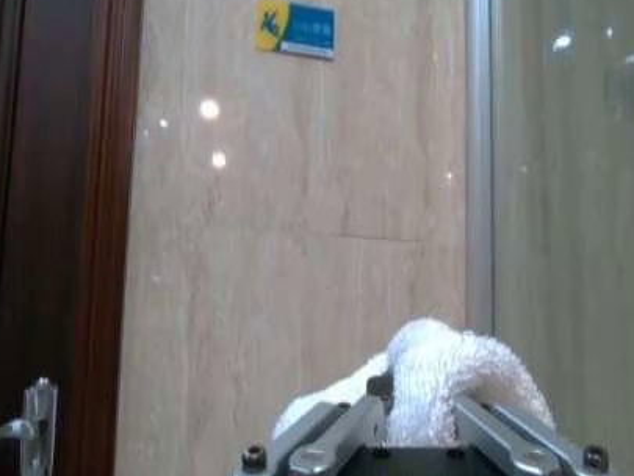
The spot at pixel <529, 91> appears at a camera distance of 74 cm.
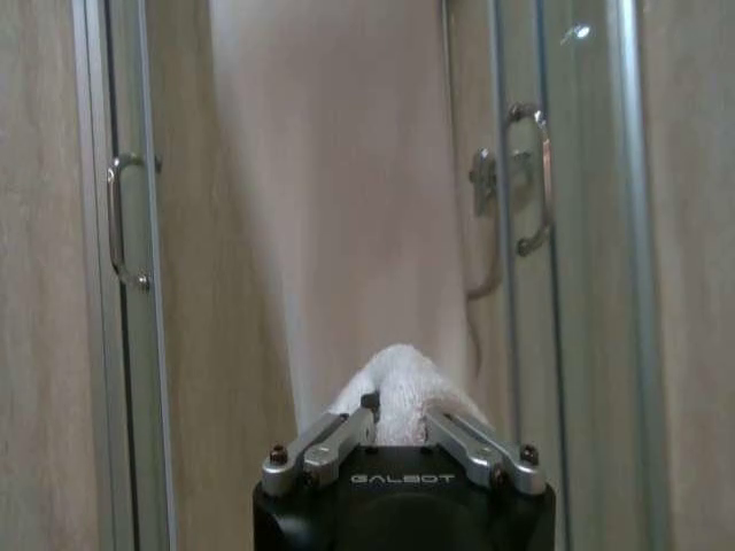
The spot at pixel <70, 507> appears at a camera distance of 72 cm.
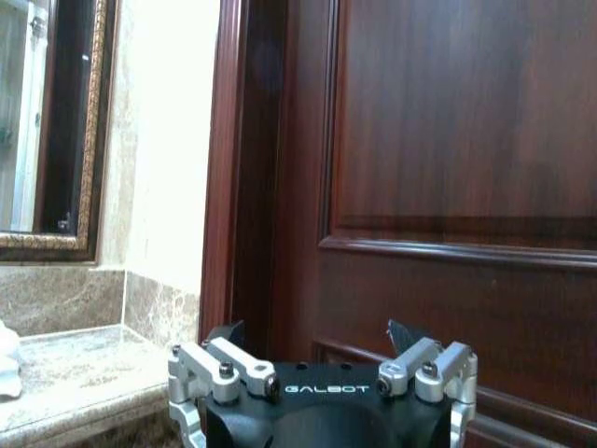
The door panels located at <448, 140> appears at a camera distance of 42 cm.
